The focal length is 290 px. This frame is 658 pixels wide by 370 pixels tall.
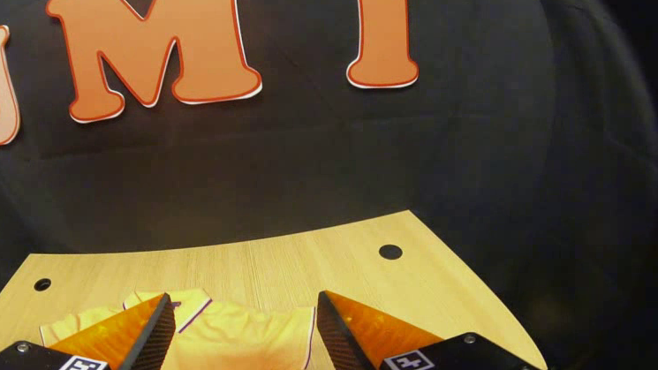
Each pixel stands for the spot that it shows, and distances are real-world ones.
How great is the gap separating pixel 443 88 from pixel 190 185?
1.893ft

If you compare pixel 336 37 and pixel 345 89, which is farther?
pixel 345 89

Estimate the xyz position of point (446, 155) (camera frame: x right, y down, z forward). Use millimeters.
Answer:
(295, -74, 654)

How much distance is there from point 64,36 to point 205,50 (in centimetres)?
26.5

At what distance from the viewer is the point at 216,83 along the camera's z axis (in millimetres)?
405

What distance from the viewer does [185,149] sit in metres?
0.456

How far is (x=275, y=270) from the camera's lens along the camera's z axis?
1.752ft

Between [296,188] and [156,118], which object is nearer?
[156,118]

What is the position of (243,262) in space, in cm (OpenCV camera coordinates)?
(-17.1, 18.8, 55.7)

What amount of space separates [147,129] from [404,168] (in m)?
0.538

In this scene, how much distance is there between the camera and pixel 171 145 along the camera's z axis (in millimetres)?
442

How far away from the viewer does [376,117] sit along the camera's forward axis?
1.755 feet

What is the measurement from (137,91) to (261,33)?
235 mm

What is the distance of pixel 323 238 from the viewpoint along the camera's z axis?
2.074 feet

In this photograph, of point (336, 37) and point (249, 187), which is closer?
point (336, 37)

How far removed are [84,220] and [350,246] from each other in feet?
2.013

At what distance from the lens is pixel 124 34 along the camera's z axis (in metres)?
0.300

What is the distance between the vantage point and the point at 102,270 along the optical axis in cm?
47.4

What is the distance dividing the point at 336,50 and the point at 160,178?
427 mm

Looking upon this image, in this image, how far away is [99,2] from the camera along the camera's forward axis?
246 mm

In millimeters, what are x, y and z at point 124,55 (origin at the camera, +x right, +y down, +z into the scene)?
(-308, -243, 320)
